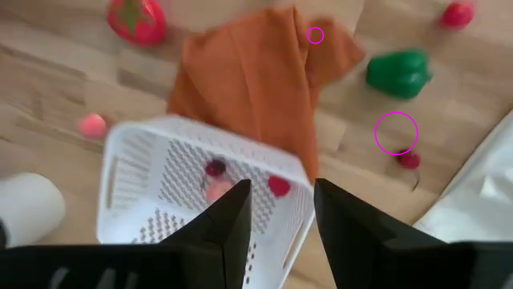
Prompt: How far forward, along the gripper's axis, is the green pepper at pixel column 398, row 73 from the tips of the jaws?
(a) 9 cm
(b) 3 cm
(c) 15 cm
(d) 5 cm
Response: c

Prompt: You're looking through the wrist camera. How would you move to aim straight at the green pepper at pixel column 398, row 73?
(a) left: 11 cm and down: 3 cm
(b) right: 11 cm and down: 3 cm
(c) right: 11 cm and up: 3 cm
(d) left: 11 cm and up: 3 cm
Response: c

